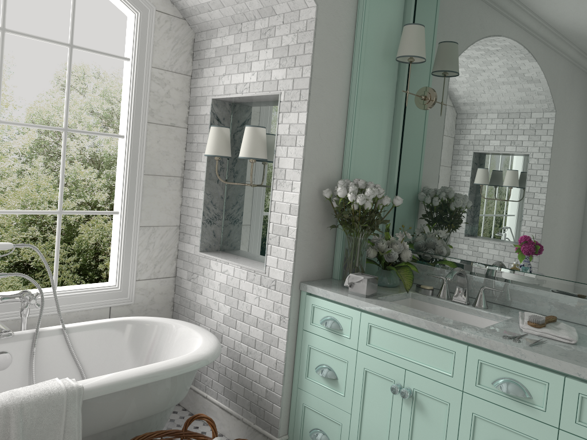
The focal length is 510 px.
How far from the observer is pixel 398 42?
338 cm

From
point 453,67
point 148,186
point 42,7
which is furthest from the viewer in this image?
point 42,7

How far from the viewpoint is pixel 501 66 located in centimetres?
294

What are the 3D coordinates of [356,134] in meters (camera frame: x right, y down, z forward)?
(0.39, -0.40, 3.15)

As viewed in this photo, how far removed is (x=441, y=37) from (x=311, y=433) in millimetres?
2522

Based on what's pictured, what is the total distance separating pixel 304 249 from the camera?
9.88ft

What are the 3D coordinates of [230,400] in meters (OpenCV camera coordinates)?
(-0.41, 1.33, 3.33)

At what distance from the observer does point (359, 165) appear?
3218 millimetres

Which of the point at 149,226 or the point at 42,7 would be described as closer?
the point at 149,226

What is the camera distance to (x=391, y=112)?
134 inches

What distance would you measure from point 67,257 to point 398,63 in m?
6.85

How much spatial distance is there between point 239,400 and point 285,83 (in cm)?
203

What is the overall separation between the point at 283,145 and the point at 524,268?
153 cm

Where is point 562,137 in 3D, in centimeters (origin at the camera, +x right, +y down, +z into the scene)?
(143, -33, 269)

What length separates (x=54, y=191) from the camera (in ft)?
26.5

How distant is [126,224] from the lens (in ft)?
11.5

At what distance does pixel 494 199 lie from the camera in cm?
294

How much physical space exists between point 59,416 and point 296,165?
1.71m

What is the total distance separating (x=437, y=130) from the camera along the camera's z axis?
126 inches

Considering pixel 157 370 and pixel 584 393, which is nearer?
pixel 584 393

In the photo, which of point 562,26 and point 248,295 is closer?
point 562,26

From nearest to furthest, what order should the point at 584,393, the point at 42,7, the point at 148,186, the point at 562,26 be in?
the point at 584,393 → the point at 562,26 → the point at 148,186 → the point at 42,7

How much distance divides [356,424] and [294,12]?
2.35 meters
